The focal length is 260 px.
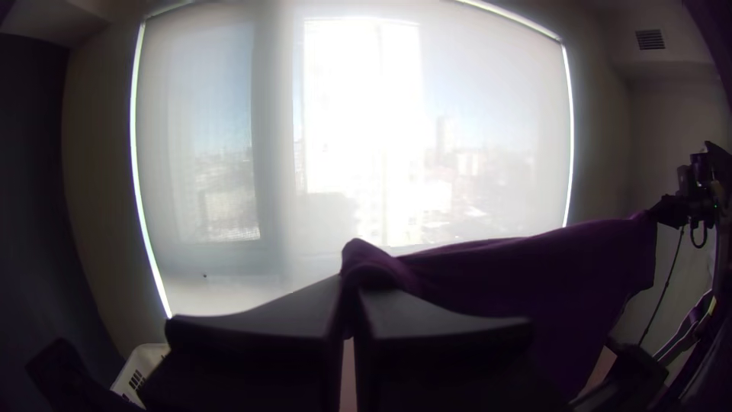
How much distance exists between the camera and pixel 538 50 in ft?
2.63

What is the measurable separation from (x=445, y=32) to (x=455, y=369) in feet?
3.54

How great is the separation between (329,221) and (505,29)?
111.7 centimetres

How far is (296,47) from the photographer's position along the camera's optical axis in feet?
2.48

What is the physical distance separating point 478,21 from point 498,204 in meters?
0.77

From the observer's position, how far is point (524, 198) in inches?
37.03

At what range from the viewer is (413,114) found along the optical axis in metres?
0.84

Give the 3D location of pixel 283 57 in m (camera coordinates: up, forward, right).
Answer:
(0.516, 0.759, -0.216)

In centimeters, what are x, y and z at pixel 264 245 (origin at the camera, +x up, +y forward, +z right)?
(-12.1, 89.2, -29.3)

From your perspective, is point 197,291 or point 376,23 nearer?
point 376,23

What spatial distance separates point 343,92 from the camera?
0.81m

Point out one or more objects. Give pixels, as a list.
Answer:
- t-shirt [550,282]

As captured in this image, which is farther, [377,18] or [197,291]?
[197,291]

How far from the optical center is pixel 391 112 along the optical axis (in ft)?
2.73

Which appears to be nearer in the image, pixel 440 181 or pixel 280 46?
pixel 280 46

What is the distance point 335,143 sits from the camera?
2.760ft

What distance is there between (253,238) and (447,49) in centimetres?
99.2

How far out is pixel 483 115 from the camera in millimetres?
857
